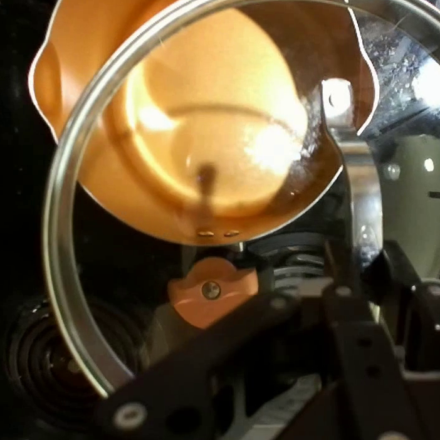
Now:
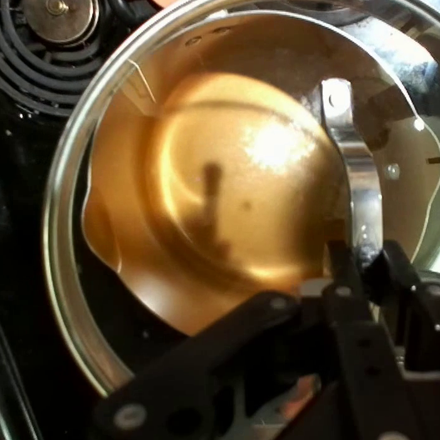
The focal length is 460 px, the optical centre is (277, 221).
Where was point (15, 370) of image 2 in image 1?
out of view
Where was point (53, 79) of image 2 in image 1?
out of view
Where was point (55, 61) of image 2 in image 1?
out of view
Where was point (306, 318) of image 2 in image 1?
on the gripper
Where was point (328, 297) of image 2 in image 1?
on the gripper
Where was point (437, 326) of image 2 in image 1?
on the gripper
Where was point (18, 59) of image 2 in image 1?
out of view
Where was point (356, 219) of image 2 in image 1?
moved
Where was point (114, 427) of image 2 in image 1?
on the gripper
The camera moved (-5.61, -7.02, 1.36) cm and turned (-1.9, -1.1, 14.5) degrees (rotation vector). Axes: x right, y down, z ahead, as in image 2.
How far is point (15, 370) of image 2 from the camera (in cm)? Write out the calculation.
Same point in image 1: out of view, so can't triangulate
Depth by eye ≈ 47.6 cm
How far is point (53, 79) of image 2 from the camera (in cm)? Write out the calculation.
Same point in image 1: out of view, so can't triangulate
Depth by eye ≈ 41.5 cm
